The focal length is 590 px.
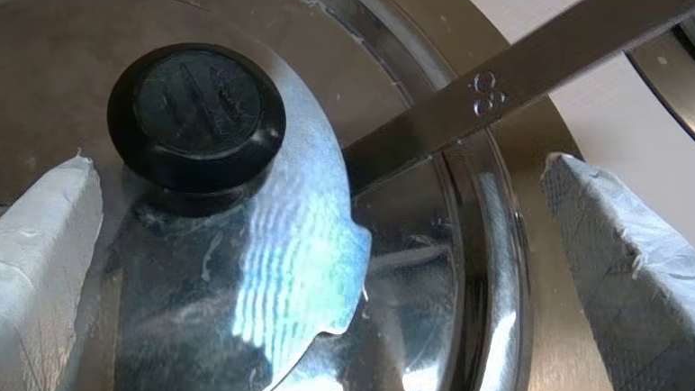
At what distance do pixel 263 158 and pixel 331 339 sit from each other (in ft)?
0.165

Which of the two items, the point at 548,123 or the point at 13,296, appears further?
the point at 548,123

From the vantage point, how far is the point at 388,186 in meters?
0.179

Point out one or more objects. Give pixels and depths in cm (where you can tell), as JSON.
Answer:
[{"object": "stainless lid", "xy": [272, 344], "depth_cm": 14.7}, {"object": "bronze-coloured ring", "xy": [565, 390]}, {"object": "hook-ended ladle handle", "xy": [559, 49]}]

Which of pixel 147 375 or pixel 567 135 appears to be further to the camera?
pixel 567 135

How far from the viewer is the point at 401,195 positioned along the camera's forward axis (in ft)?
0.592

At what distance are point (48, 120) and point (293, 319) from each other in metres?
0.091

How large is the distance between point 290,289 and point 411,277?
0.036m

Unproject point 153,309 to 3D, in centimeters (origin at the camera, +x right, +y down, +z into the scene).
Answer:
(-4.9, 2.9, 14.4)

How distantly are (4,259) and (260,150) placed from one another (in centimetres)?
7.5

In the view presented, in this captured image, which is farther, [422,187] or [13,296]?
[422,187]

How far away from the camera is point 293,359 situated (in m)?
0.147

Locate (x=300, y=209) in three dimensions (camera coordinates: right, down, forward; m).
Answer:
(-0.014, 0.004, 0.165)

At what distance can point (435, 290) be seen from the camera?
0.555 feet

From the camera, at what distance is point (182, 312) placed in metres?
0.145

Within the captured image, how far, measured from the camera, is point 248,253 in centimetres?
15.5

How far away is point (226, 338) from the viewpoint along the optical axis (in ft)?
0.475

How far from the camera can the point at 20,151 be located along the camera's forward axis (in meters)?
0.154
